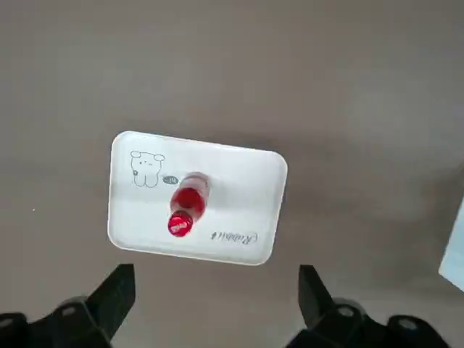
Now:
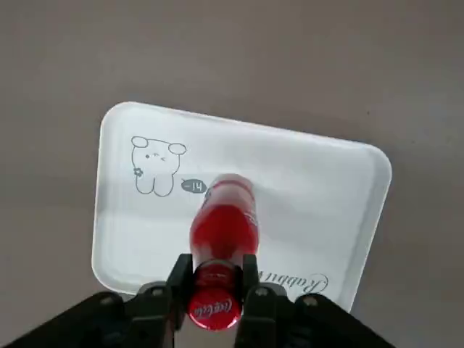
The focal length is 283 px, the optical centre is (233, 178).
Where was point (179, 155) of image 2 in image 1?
[160, 161]
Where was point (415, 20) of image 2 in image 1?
[295, 80]
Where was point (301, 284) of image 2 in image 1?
[241, 238]
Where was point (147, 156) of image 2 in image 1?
[140, 162]
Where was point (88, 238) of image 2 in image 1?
[104, 215]
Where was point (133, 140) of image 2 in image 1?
[131, 153]
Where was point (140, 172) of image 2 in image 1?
[136, 173]
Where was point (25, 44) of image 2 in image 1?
[63, 97]
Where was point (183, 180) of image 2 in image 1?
[164, 177]
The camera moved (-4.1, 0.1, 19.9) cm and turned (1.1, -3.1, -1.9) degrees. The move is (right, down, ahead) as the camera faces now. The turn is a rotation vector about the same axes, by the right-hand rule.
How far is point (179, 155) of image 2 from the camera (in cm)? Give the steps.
Match in image 1: (160, 161)
Lens distortion: small
With the camera's turn undone = (160, 161) rotated by (-1.1, 3.1, 1.9) degrees = (177, 164)
Disparity in y = 164 - 155 = 9 px, too small to triangulate
Depth by eye ~ 30.5 cm
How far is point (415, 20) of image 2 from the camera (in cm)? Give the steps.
Match in image 1: (295, 80)
Lens distortion: small
With the camera's turn undone = (295, 80) rotated by (-1.1, 3.1, 1.9) degrees = (314, 87)
Disparity in x = 314 - 415 = -101 px
Pixels from centre = 314 - 233 = 81 px
Depth = (focal length * move right - pixels from centre * move ahead) / disparity = (283 * (-4.1) - 81 * 19.9) / (-101) = (-1160.3 - 1611.9) / (-101) = -2772.2 / (-101) = 27.4 cm
